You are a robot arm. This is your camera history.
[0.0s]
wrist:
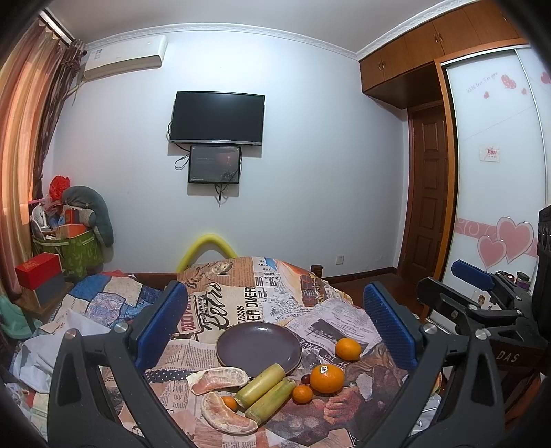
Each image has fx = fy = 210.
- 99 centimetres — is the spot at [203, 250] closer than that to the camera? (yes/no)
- no
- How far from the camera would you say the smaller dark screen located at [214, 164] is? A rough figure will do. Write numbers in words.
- one hundred fifty-one centimetres
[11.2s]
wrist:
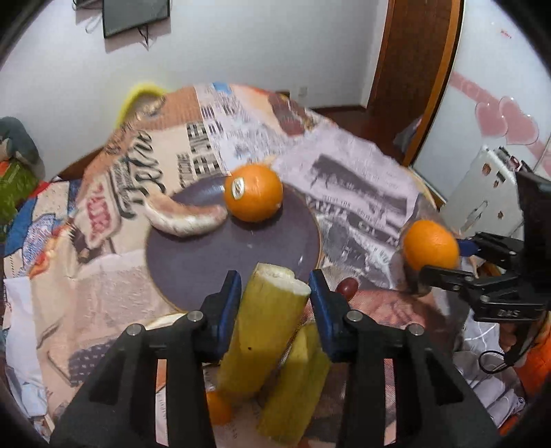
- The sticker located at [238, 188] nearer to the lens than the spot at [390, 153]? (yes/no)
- yes
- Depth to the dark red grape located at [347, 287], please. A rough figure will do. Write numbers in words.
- eighteen centimetres
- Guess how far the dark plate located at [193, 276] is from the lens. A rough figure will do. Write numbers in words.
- twenty centimetres
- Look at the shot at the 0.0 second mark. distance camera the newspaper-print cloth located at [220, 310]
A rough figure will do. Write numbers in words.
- sixty-one centimetres
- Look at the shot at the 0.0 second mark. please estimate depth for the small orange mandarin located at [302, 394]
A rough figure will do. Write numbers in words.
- twenty-eight centimetres
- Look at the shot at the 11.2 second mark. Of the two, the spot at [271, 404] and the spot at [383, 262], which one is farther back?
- the spot at [383, 262]
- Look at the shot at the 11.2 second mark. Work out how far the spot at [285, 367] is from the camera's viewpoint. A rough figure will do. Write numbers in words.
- thirteen centimetres
